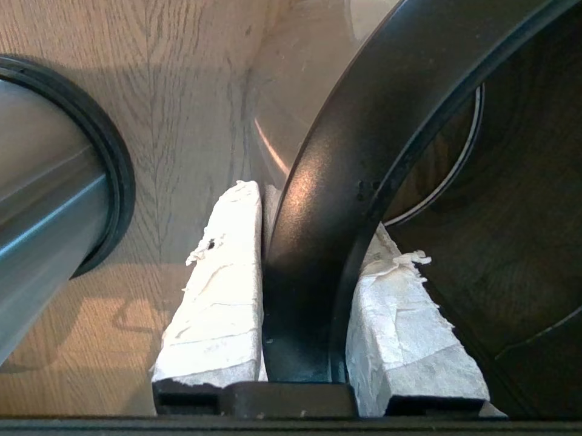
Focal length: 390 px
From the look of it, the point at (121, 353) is 18.5 in from the camera.
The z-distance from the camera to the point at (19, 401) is 18.7 in.
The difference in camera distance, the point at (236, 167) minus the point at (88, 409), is -3.1 in.
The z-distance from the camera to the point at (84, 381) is 18.7 in.
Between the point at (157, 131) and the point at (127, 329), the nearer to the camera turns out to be the point at (157, 131).
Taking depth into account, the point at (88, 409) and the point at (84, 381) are 1.9 in apart.
